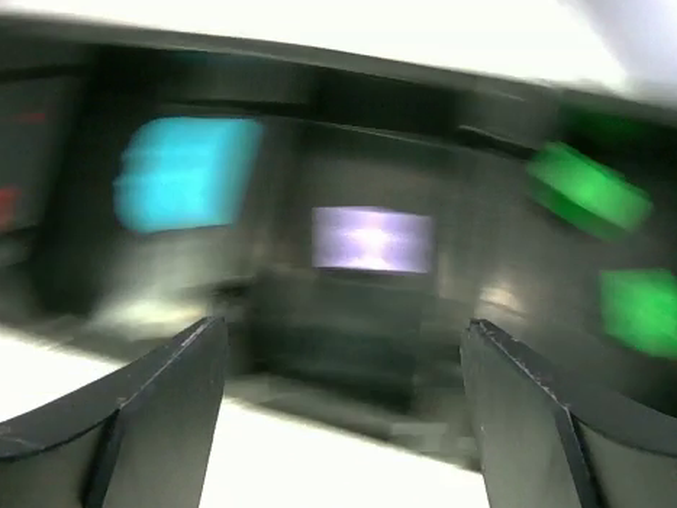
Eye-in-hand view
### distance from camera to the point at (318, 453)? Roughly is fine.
Approximately 0.31 m.

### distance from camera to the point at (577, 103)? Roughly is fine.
Approximately 0.23 m.

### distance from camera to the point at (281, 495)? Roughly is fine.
Approximately 0.31 m.

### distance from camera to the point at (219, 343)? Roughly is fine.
Approximately 0.15 m.

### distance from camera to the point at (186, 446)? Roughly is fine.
Approximately 0.12 m.

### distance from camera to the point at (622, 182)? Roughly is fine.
Approximately 0.29 m.

